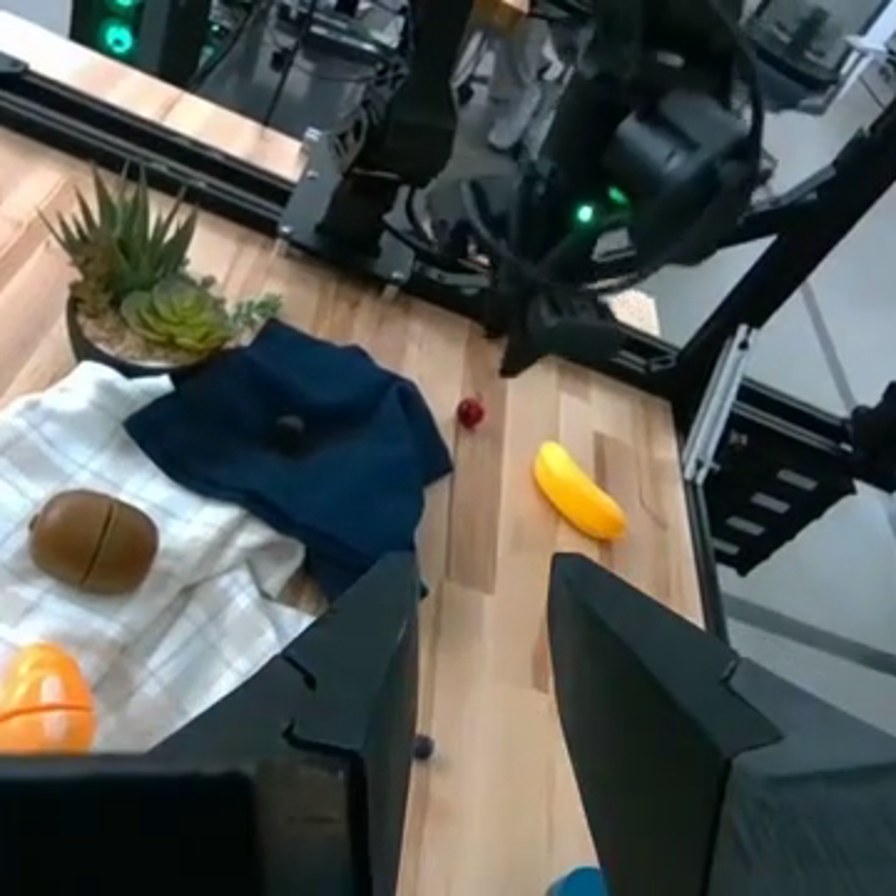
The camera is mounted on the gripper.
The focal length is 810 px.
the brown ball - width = 6.4 centimeters
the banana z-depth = 64.3 centimeters
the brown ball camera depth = 42.7 centimeters
